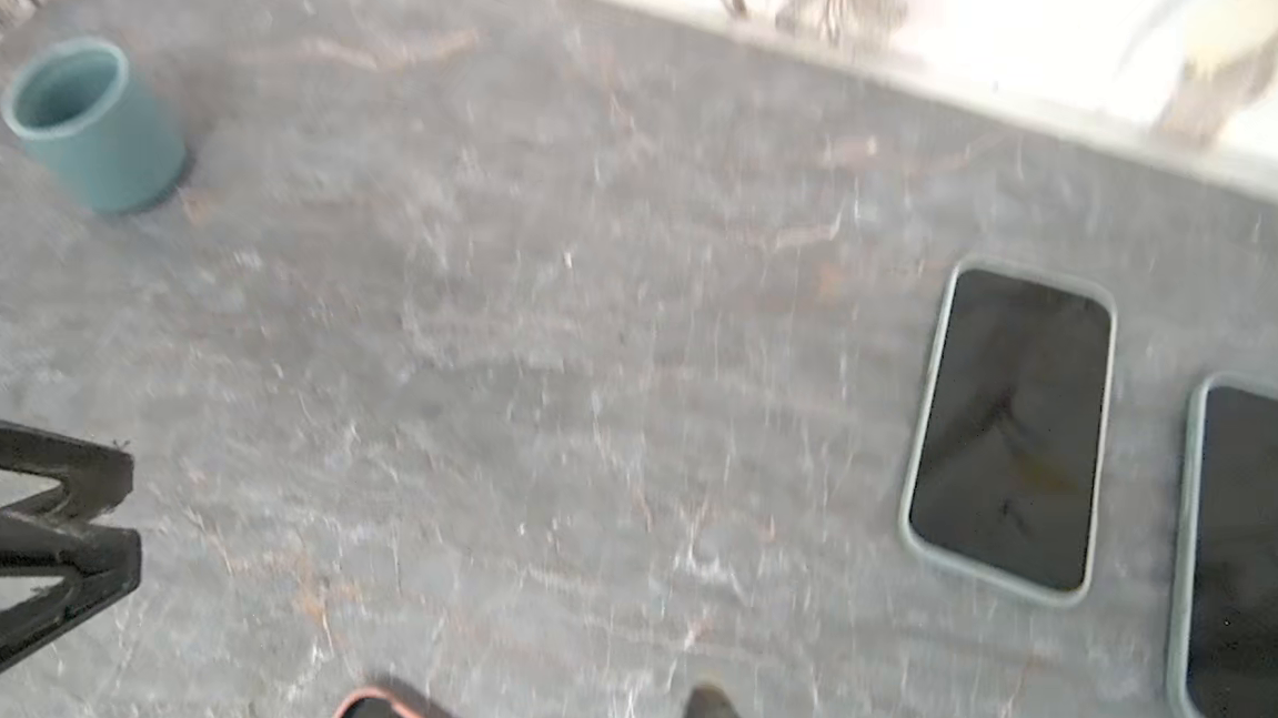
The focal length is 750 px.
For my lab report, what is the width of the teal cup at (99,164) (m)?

Probably around 0.071m.

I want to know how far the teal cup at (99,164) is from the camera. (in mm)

Depth: 456mm.

